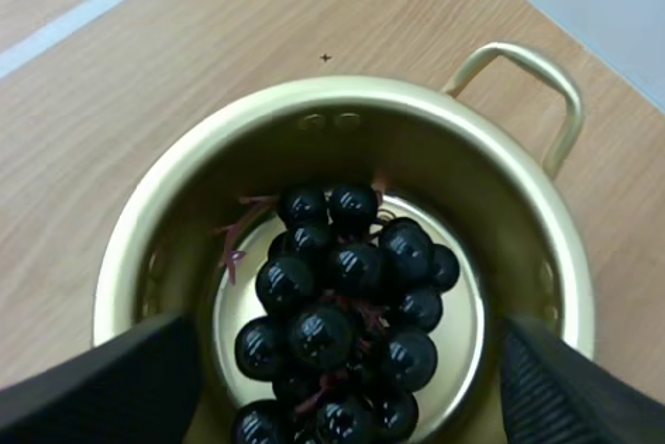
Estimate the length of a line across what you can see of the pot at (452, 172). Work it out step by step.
Actual size ~ 16.0 cm
Edges: (96, 305), (589, 276)
Size in pixels = sqrt((589 - 96)**2 + (305 - 276)**2) = 494 px
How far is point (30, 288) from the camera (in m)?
0.234
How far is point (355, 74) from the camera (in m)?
0.292
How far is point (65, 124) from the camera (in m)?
0.262
